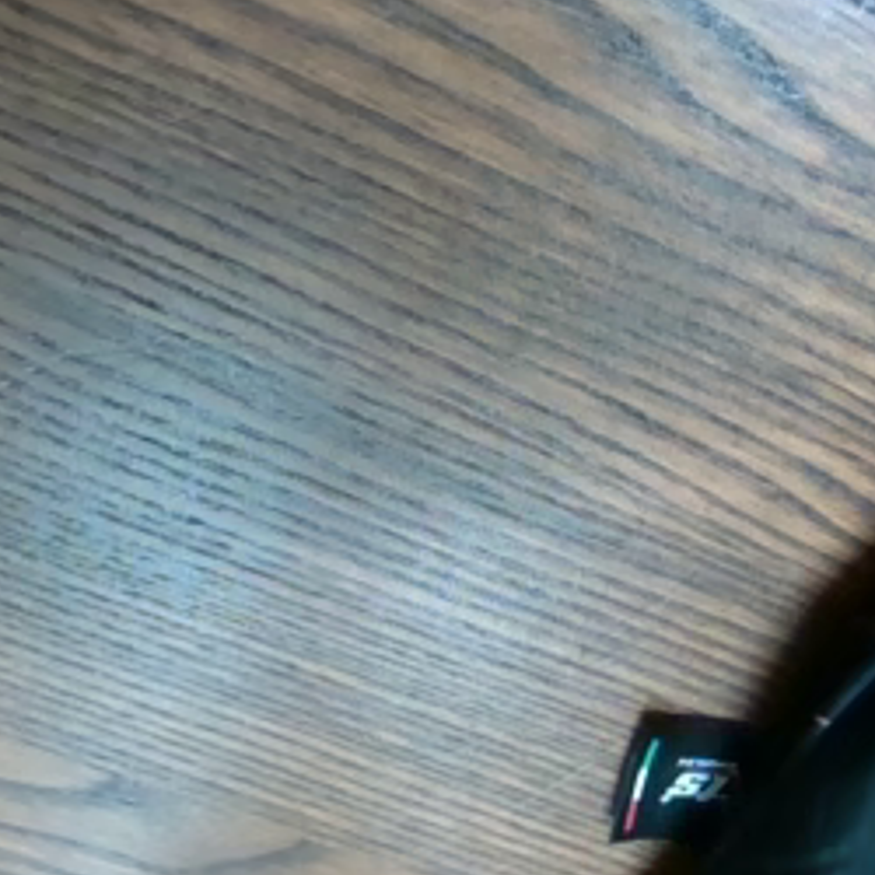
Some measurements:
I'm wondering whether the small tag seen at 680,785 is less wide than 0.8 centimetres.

No

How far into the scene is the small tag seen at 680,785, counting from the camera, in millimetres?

About 201 millimetres

